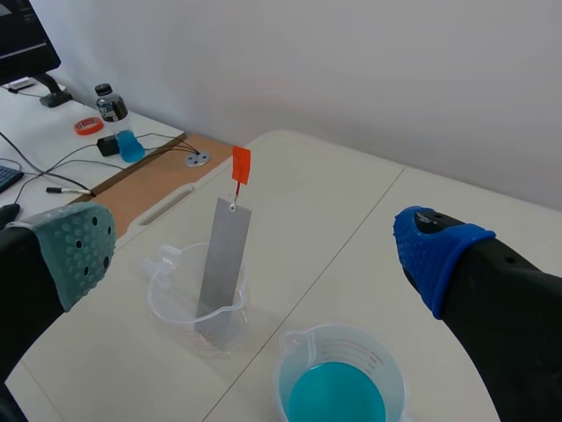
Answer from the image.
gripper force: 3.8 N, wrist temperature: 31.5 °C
**For the spot at pixel <130, 281> and the spot at pixel <181, 357>, whose distance to the camera is larger?**
The spot at pixel <130, 281>.

**Which is nearer to the camera, would you say: the metal plate located at <224, 264> or the spot at pixel <25, 14>?**
The metal plate located at <224, 264>.

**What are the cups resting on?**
A pale tabletop

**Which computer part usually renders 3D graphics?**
The graphics card (GPU)

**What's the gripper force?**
The gripper force is 3.8 N.

**Estimate depth: the spot at pixel <68, 85>.**
Roughly 151.3 cm.

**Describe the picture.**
Two robot grippers with green and blue tips are over a pale table holding two clear plastic cups, one with a metal strip in it and the other with something teal inside.

**Tell me how far it is between the metal plate located at <224, 264> and the spot at pixel <130, 281>.**
Roughly 17.3 cm.

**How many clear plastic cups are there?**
There are two clear plastic cups.

